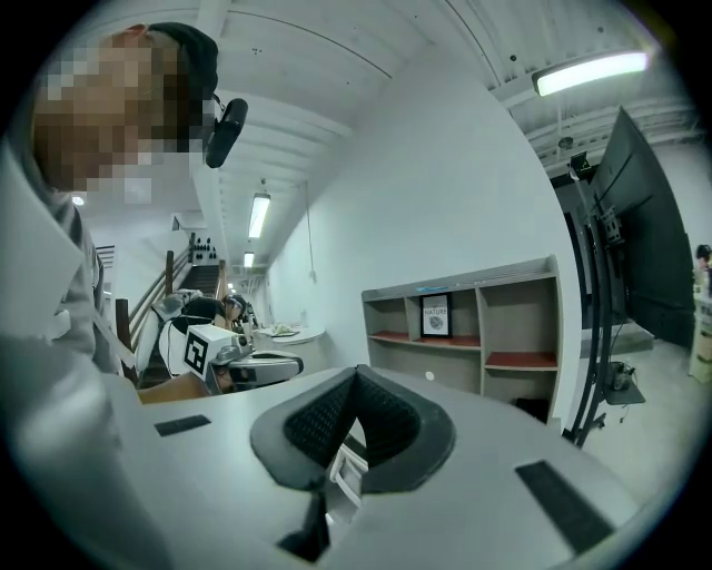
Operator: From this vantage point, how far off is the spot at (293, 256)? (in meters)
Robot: About 2.437 m
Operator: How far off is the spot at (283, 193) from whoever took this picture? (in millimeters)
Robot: About 2119 mm
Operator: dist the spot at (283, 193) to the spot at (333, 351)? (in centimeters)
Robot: About 218.7 cm
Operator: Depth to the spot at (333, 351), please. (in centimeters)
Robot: About 158.3 cm
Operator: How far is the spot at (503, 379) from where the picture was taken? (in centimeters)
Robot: About 49.2 cm
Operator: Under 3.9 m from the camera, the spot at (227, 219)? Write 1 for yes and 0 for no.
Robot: 1
